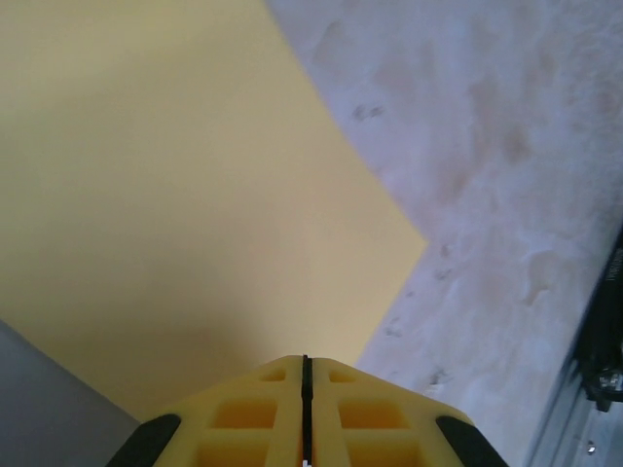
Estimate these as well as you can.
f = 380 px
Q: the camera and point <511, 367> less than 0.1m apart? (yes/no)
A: no
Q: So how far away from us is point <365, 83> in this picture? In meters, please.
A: It's 0.133m away.
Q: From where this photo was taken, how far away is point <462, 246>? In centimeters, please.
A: The depth is 17.4cm.
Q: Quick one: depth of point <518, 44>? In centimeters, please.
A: It's about 20.8cm away.
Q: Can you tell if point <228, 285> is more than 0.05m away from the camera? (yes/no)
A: yes
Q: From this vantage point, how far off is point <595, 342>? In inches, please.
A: 10.9in or so.
